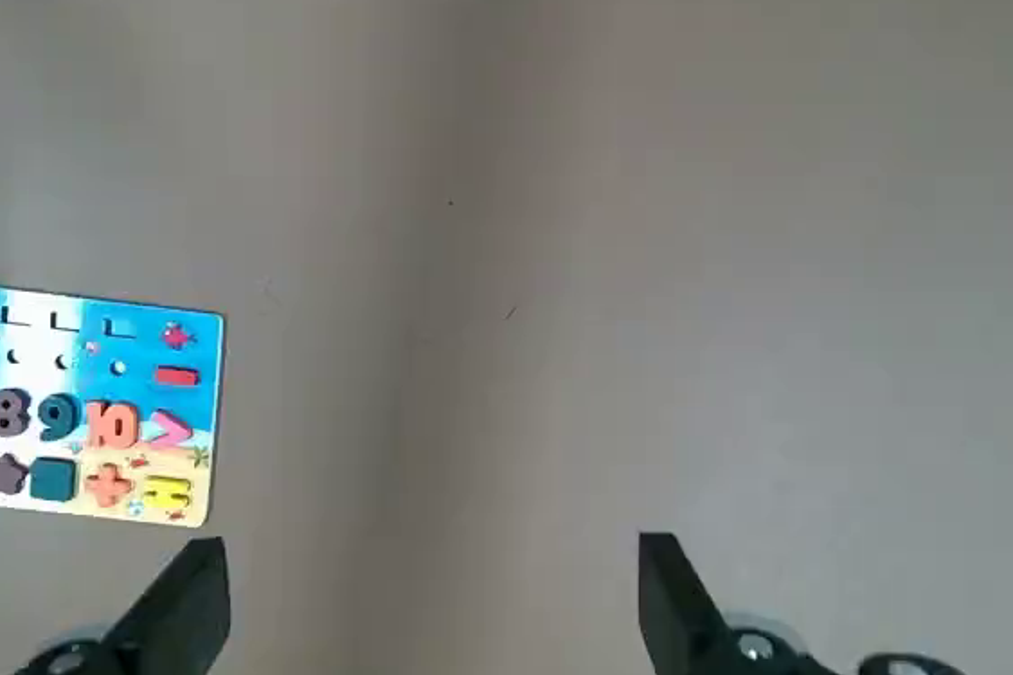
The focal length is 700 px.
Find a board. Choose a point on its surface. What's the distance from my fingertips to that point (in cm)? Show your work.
Where the fingertips would meet: pixel (439, 539), depth ~ 15.6 cm
Board: pixel (62, 404), depth ~ 55.8 cm
Ahead = object depth - fingertip depth = 55.8 - 15.6 = 40.2 cm
Right of the fingertips ~ -32.7 cm
Down from the fingertips ~ 3.3 cm
Total distance = sqrt(ahead**2 + right**2 + down**2) = sqrt(40.2**2 + (-32.7)**2 + 3.3**2) = 51.9 cm
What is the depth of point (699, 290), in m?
0.569
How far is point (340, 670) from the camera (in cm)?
58.9
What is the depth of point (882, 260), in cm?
57.0
